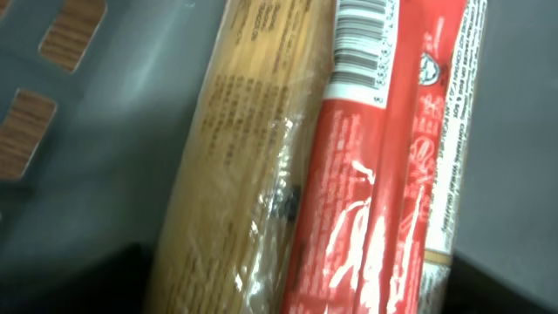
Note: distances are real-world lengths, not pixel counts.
What's the straight distance from the point at (259,201) over to the point at (432,290)? Use a full sentence. -> The vector from the point at (259,201) to the point at (432,290) has a length of 1.7 inches.
depth from camera for the point at (271,199)
Use a full sentence. -> From the viewpoint of this photo, the point at (271,199) is 2.4 inches away.
Is the point at (259,201) less than 3 inches away from where the picture was taken? -> yes
Say whether the point at (498,75) is located less than 5.8 inches from the camera that shot this. -> yes
Compute the depth of the point at (274,84) in camera coordinates. Use a full sentence. -> Along the camera's viewing axis, the point at (274,84) is 2.7 inches out.
What's the camera's distance to the point at (103,53)? Tell me briefly. -> The point at (103,53) sits 3.7 inches from the camera.
what's the real distance the point at (274,84) to the point at (103,53)
Use a full sentence. -> Taking depth into account, the point at (274,84) and the point at (103,53) are 2.6 inches apart.
From where this photo was taken, how far away is the point at (3,131)? Use a full sentence. -> The distance between the lens and the point at (3,131) is 3.0 inches.
